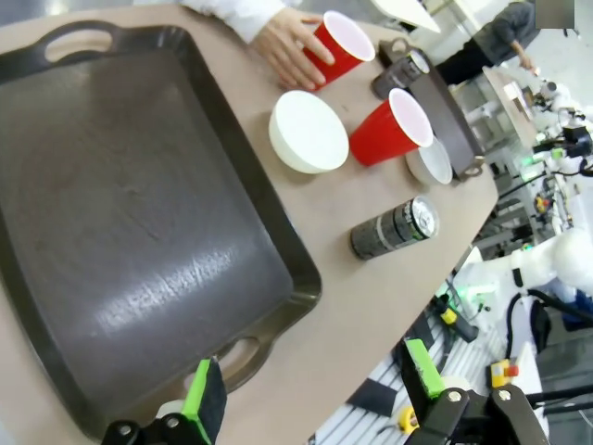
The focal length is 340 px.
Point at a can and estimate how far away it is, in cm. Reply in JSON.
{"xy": [409, 224], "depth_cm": 37.1}
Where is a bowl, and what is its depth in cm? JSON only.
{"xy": [308, 132], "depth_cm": 40.0}
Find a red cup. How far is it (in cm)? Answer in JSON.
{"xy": [396, 129], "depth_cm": 43.7}
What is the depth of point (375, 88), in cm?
62.6
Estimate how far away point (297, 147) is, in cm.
38.0
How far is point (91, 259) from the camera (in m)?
0.254
